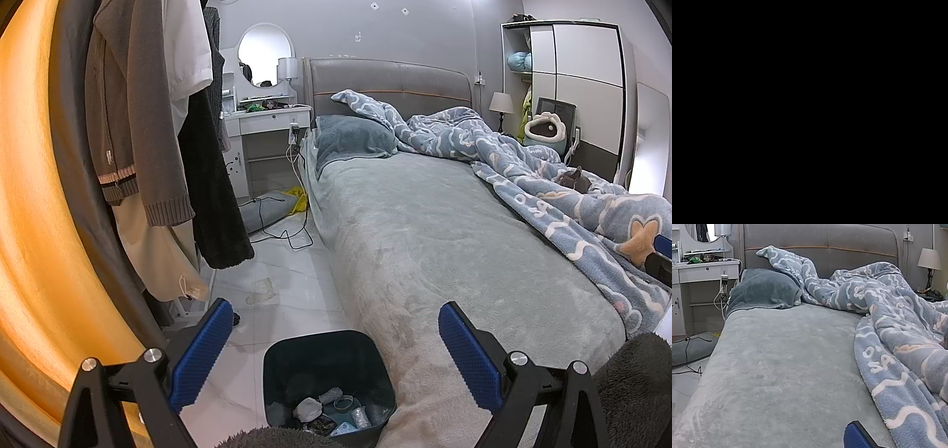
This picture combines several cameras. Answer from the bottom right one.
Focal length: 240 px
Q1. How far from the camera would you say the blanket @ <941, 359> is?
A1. Looks like 0.382 m.

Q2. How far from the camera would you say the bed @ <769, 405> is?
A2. Looks like 0.422 m.

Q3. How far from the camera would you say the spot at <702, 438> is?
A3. Looks like 0.318 m.

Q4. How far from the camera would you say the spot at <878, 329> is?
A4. Looks like 0.733 m.

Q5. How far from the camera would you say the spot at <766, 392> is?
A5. Looks like 0.463 m.

